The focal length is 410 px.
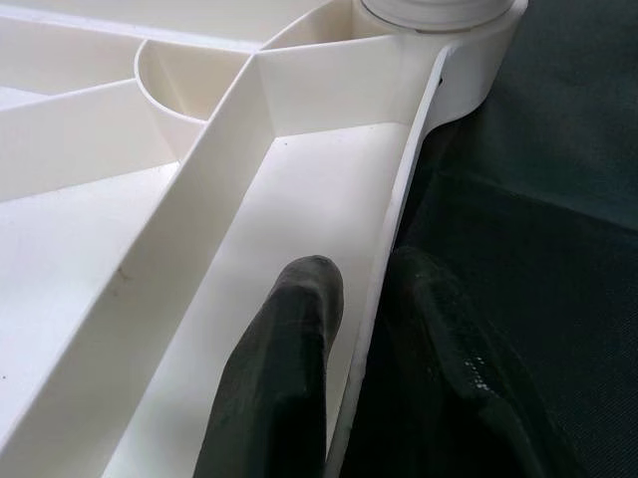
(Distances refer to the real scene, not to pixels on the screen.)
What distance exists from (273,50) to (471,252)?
0.105 metres

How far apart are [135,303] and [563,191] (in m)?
0.150

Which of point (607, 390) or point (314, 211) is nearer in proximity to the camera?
point (607, 390)

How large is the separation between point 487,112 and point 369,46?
64mm

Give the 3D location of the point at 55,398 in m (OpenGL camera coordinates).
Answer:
(-0.061, -0.037, -0.093)

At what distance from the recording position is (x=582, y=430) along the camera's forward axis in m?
0.103

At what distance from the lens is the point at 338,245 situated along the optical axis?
146 mm

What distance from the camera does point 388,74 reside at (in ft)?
0.509

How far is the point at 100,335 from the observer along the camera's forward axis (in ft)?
0.337

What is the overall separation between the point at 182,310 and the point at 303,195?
63 mm

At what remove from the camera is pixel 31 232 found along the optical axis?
0.164m

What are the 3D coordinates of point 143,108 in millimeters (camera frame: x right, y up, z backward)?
(-69, 51, -157)

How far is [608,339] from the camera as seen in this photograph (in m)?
0.116

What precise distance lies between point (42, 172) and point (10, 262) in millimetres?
40

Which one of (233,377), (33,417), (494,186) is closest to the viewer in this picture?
(233,377)

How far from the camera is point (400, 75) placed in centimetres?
15.4

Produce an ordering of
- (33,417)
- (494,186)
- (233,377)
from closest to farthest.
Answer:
(233,377)
(33,417)
(494,186)

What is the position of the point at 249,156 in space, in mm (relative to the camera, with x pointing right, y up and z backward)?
(-29, 34, -166)

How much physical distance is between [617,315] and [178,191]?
0.451 feet

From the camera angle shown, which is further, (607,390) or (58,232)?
(58,232)

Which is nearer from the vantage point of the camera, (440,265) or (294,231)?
(440,265)

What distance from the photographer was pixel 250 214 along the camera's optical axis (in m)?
0.160

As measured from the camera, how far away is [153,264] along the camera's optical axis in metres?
0.117
